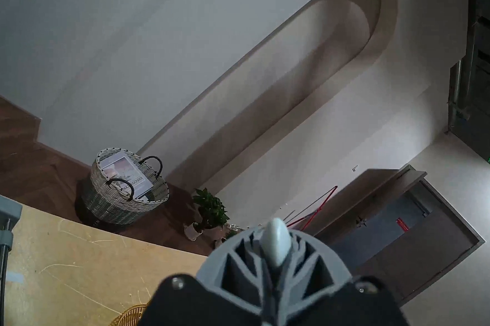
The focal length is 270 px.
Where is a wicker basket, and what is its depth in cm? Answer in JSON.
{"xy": [110, 205], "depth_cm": 116.1}
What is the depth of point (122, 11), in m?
1.24
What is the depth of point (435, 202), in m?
3.86
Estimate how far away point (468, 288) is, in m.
3.15
